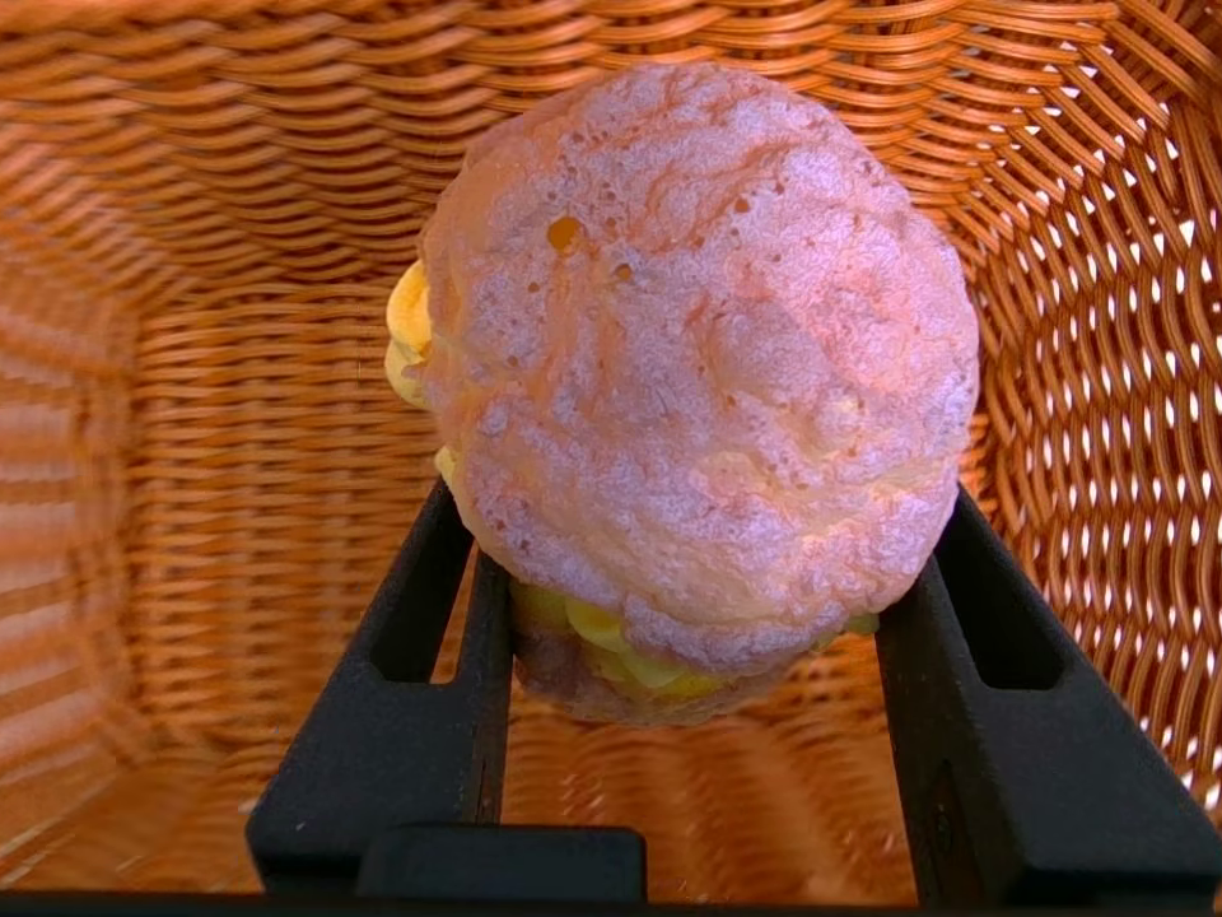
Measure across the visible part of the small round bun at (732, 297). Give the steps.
True size ≈ 5.3 cm
Edges: (554, 592), (839, 122)
Apparent size = √((839 − 554)² + (592 − 122)²) = 550 px
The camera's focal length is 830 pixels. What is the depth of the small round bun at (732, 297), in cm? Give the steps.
Depth = focal length × true size / apparent size = 830 × 5.3 / 550 = 8.0 cm
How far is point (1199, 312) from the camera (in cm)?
16.8
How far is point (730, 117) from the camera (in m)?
0.077
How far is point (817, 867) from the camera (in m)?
0.163
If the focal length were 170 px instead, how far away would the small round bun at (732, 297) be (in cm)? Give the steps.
Depth = focal length × true size / apparent size = 170 × 5.3 / 550 = 1.6 cm
